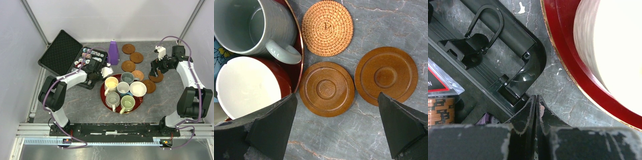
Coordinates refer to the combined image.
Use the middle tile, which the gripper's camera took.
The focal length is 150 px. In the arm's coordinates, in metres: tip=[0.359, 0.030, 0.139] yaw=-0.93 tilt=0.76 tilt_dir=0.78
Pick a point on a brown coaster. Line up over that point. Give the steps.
Brown coaster: pixel (386, 76)
Spot straight below the gripper: (346, 80)
Gap right in the image ≈ 0.071 m
Gap up in the image ≈ 0.008 m
Image right, in the arm's axes = (cos(yaw), sin(yaw)) = (cos(-0.93), sin(-0.93)) = (0.598, -0.802)
Image up, in the arm's axes = (-sin(yaw), cos(yaw)) = (0.802, 0.598)
Move = gap right * image right + gap up * image up = 0.071 * (0.598, -0.802) + 0.008 * (0.802, 0.598) = (0.049, -0.052) m
Target = tip + move = (0.359, 0.030) + (0.049, -0.052) = (0.408, -0.022) m
Length of the move = sqrt(0.049^2 + (-0.052)^2) = 0.071 m
Lined up before the move (within 0.02 m)? 0.071 >= 0.02, so no
